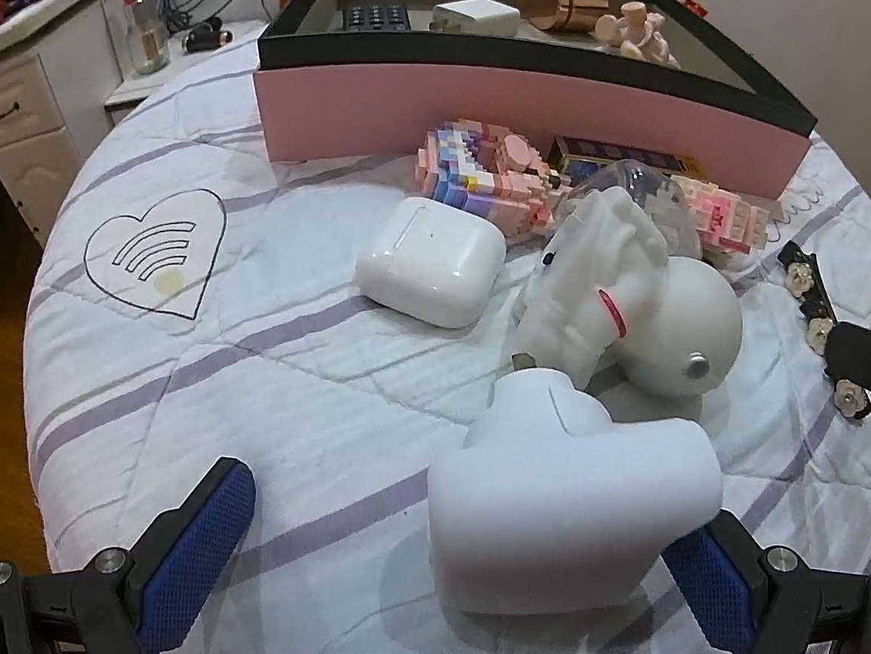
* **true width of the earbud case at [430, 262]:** 0.04m
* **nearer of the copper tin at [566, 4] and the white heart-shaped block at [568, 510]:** The white heart-shaped block
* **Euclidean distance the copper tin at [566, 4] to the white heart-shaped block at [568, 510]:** 0.35m
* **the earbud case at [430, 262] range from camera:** 0.14m
